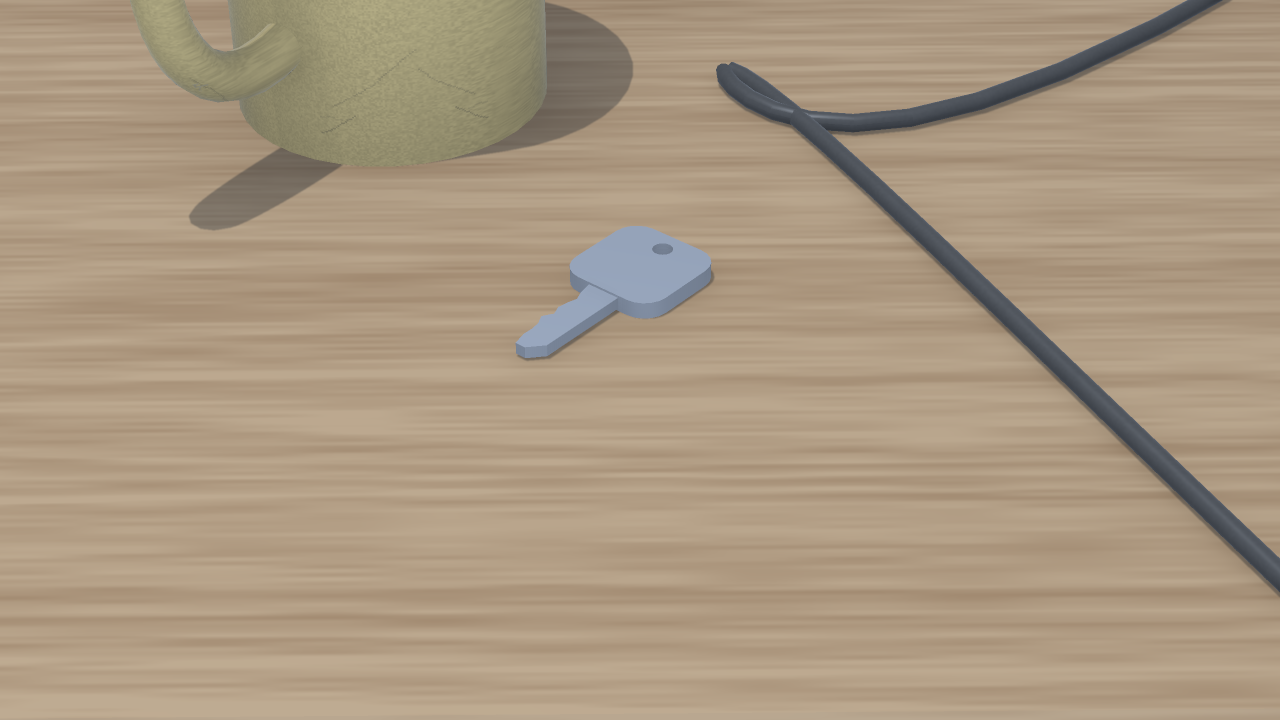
**How far from point (1212, 2) is the key located at (622, 284)?**
A straight line from the key located at (622, 284) to point (1212, 2) would be 17.8 cm long.

**How far from point (901, 706) is point (538, 356)?**
A straight line from point (538, 356) to point (901, 706) would be 10.7 cm long.

**How far from point (393, 35) is point (586, 329)?**
A straight line from point (586, 329) to point (393, 35) would be 7.7 cm long.

**How far from point (1266, 642) is point (152, 50)?**
A straight line from point (152, 50) to point (1266, 642) would be 22.7 cm long.

**Find the depth of point (1212, 2).**
The camera sees point (1212, 2) at a depth of 53.6 cm.

**Range to point (152, 50)?**
The depth at point (152, 50) is 44.1 cm.

**How far back from the lens is the key located at (622, 284)?**
The distance between the camera and the key located at (622, 284) comes out to 44.0 cm.

**Which of the two, point (586, 329) or point (1266, 642), is further from the camera?**
Seen from the camera, of point (586, 329) and point (1266, 642) the further one is point (586, 329).

